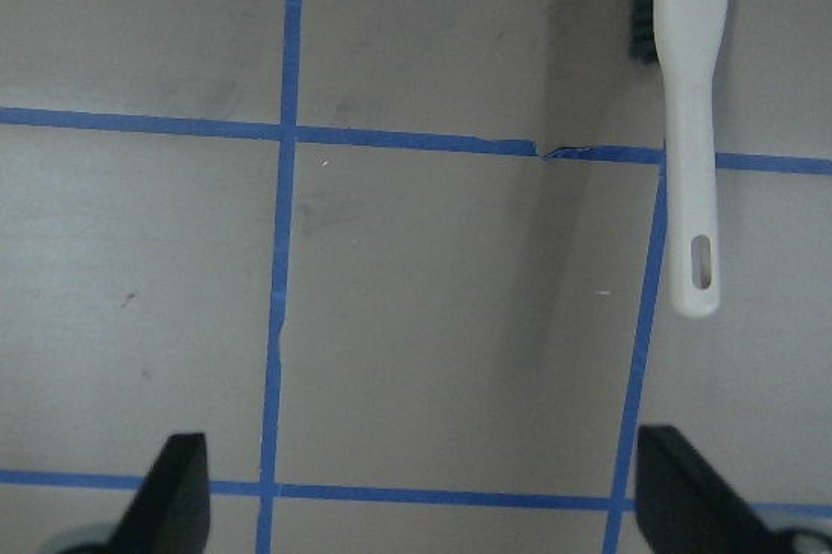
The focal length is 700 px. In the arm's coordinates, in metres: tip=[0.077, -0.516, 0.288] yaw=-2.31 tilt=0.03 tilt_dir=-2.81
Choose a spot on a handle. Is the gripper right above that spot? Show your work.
Handle: at (691, 243)
Going straight down, the gripper lands at: (376, 235)
Gap right in the image ~ 0.164 m
Gap up in the image ~ 0.004 m
Image right, in the arm's axes = (cos(yaw), sin(yaw)) = (cos(-2.31), sin(-2.31)) = (-0.674, -0.739)
Image up, in the arm's axes = (-sin(yaw), cos(yaw)) = (0.739, -0.674)
Move = gap right * image right + gap up * image up = 0.164 * (-0.674, -0.739) + 0.004 * (0.739, -0.674) = (-0.108, -0.124) m
New position = tip + move = (0.077, -0.516) + (-0.108, -0.124) = (-0.031, -0.640) m
Distance to move = sqrt((-0.108)**2 + (-0.124)**2) = 0.164 m
Lined up (within 0.02 m)? 0.164 >= 0.02, so no
